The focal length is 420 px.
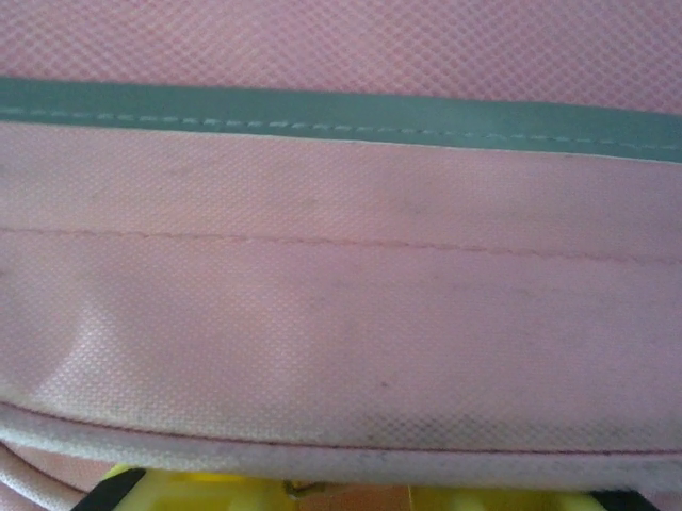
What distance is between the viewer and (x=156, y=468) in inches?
2.49

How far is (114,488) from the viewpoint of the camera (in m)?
0.059

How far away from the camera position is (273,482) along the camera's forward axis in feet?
0.196

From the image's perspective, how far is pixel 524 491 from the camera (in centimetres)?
5.8

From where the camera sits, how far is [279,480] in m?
0.060

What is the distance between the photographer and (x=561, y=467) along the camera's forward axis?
0.196 feet
